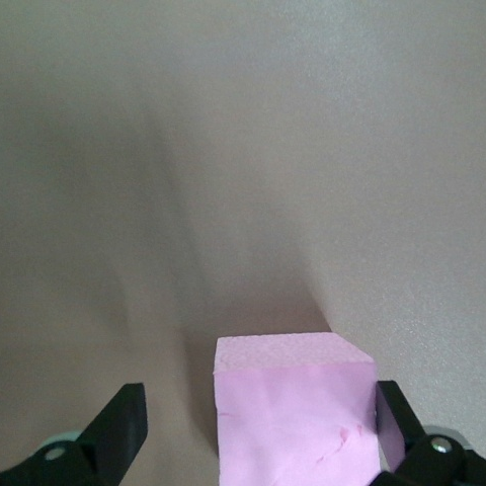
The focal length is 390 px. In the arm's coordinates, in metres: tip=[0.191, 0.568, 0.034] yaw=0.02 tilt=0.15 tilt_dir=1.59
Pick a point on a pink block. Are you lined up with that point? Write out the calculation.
Pink block: at (296, 394)
Going straight down, the gripper lands at: (262, 387)
Offset right in the picture ≈ 0.013 m
Offset up in the picture ≈ 0.005 m
Picture right, in the arm's axes = (cos(yaw), sin(yaw)) = (cos(0.02), sin(0.02)) = (1.000, 0.020)
Picture up, in the arm's axes = (-sin(yaw), cos(yaw)) = (-0.020, 1.000)
Move = offset right · picture right + offset up · picture up = 0.013 · (1.000, 0.020) + 0.005 · (-0.020, 1.000) = (0.013, 0.005) m
New position = tip + move = (0.191, 0.568) + (0.013, 0.005) = (0.204, 0.573) m
Length of the move = √(0.013² + 0.005²) = 0.014 m
Lined up (within 0.02 m)? 0.014 < 0.02, so yes
